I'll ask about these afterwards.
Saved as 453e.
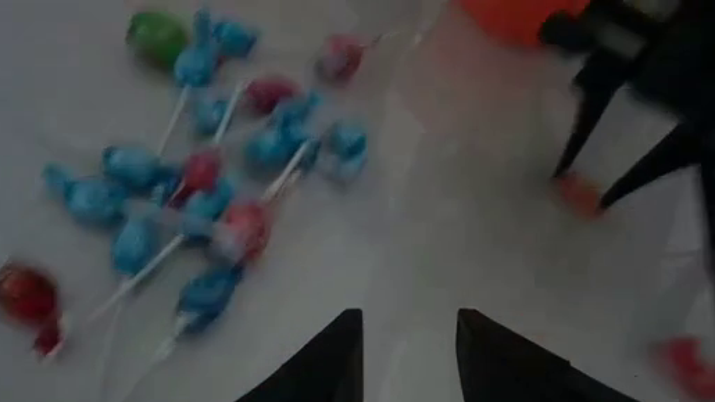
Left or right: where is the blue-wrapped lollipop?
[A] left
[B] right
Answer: A
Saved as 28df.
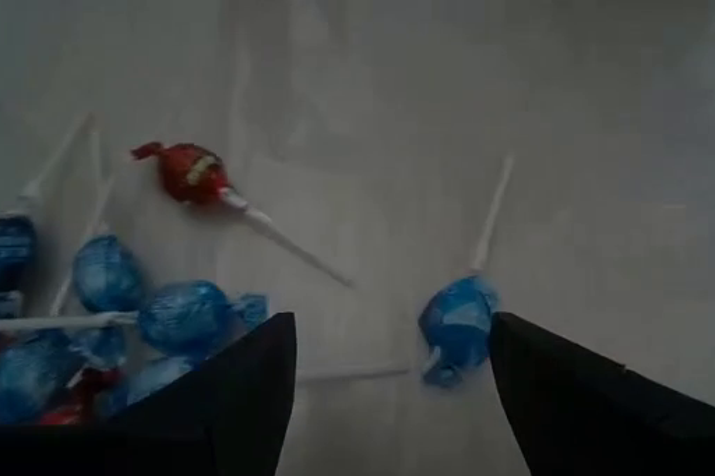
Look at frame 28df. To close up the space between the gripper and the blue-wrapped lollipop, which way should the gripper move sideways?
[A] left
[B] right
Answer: A
